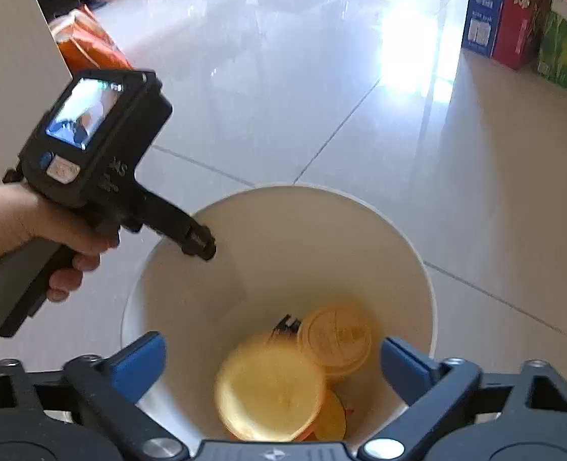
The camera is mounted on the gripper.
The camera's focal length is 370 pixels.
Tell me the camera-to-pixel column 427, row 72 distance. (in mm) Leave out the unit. 916
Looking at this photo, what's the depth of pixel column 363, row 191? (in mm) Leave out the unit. 678
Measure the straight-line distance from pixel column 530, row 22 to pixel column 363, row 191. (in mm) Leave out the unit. 810
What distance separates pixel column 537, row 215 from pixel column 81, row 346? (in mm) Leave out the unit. 867
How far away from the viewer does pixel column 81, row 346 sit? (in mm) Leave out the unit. 534
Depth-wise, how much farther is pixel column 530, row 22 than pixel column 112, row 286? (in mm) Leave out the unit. 203
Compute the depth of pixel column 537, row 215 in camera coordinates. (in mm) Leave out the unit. 618
